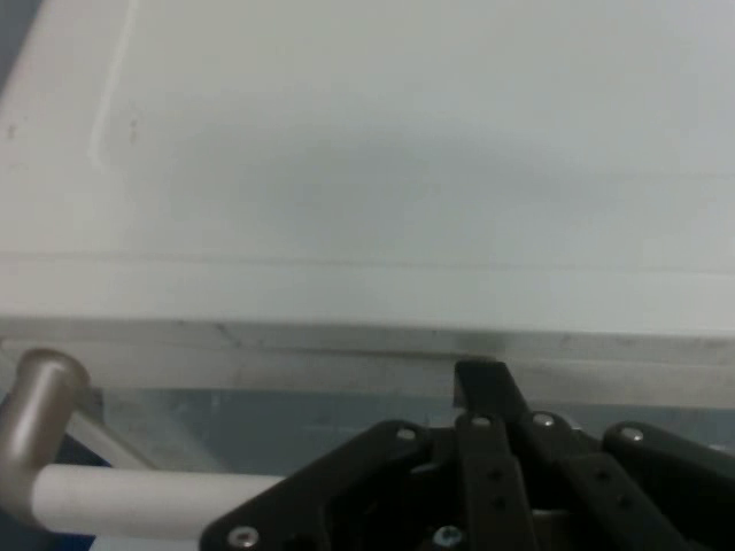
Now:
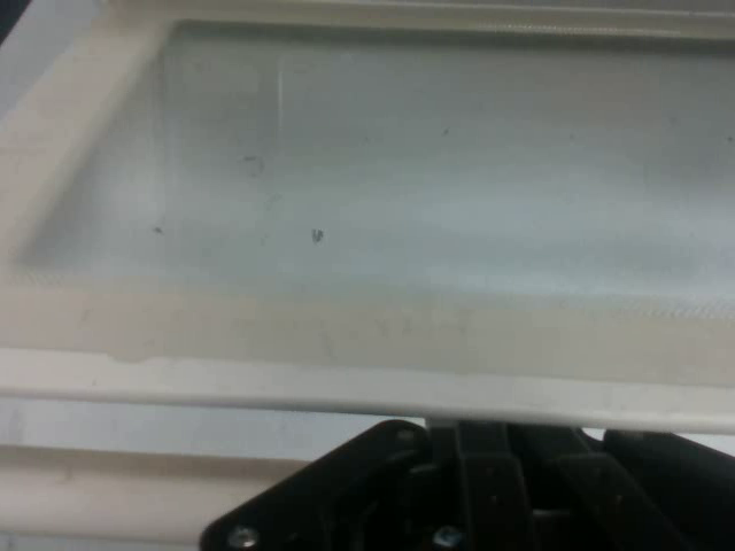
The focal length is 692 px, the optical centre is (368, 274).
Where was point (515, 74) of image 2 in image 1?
out of view
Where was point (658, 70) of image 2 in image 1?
out of view
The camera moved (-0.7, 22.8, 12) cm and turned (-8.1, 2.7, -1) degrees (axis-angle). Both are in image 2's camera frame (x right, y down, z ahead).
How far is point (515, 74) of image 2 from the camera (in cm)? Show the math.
Match in image 1: out of view, so can't triangulate
Depth: about 35.4 cm
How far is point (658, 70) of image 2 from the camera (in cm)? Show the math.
Match in image 1: out of view, so can't triangulate
Depth: about 35.3 cm
